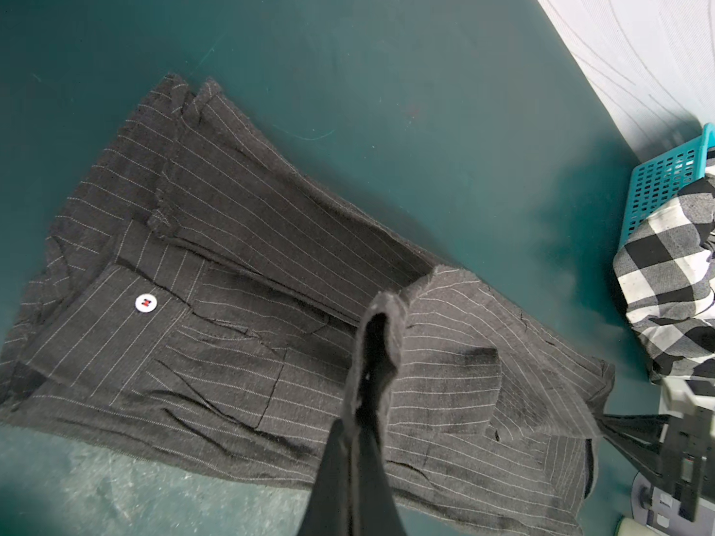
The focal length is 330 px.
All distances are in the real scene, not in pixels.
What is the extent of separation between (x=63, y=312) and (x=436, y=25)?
1.317ft

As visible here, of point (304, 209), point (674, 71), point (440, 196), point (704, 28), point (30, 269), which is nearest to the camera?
point (30, 269)

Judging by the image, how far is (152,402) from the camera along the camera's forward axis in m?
0.201

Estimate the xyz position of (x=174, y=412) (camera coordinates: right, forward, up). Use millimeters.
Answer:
(-119, 211, -88)

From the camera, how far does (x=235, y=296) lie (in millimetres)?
231

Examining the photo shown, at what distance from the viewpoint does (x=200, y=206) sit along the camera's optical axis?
0.734 ft

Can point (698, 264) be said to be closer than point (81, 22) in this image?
No

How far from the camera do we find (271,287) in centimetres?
24.2

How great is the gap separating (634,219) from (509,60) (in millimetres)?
334

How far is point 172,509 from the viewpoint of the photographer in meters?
0.215

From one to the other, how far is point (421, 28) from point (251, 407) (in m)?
0.368

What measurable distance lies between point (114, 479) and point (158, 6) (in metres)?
0.288

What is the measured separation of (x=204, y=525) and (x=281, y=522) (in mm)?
56

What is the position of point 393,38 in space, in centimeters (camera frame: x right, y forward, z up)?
(3.5, 31.5, 21.1)

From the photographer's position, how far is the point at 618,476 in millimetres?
518

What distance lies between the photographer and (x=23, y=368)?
0.170 m

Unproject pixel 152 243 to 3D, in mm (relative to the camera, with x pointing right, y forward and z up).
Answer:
(-129, 200, 15)

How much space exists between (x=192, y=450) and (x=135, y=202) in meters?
0.155

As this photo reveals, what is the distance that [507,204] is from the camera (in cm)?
39.8

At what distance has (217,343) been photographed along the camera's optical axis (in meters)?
0.227

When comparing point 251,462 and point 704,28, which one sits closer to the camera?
point 251,462

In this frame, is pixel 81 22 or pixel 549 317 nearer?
pixel 81 22

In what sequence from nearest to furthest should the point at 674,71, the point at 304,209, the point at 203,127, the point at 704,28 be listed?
the point at 203,127 < the point at 304,209 < the point at 704,28 < the point at 674,71
